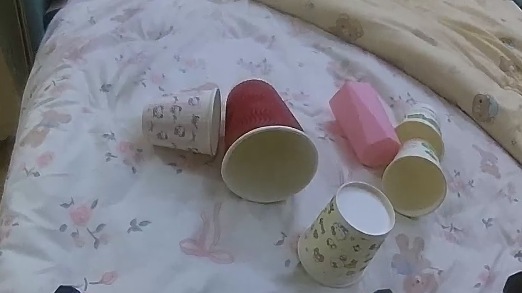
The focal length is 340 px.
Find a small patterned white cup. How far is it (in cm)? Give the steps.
Location: (186, 120)
Opposite edges: (142, 119), (220, 121)
Size in pixels = √((220 − 142)² + (121 − 119)²) = 78 px
Real size ≈ 7.7 cm
Distance from the camera = focal length × real size / size in pixels = 340 × 7.7 / 78 = 33.6 cm
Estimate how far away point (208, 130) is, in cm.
31.1
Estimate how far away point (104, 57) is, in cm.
44.9
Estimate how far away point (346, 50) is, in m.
0.536
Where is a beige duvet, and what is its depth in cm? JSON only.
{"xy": [449, 28], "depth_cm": 58.3}
